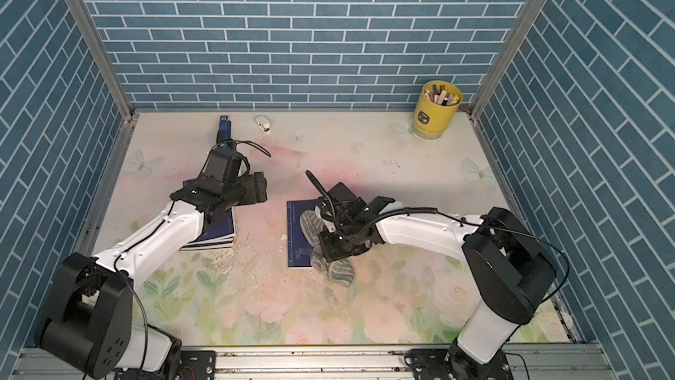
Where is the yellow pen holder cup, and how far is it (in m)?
(435, 114), 1.087 m
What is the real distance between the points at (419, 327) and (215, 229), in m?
0.52
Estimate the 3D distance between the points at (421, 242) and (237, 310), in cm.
46.7
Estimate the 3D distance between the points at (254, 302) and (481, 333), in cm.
47.0
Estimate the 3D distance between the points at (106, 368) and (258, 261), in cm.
49.0
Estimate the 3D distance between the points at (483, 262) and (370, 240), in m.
0.23
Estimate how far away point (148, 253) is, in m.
0.49
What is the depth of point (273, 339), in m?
0.79
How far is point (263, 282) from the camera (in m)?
0.87
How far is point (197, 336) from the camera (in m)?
0.80
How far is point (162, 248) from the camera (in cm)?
52.1
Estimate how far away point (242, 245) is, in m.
0.93
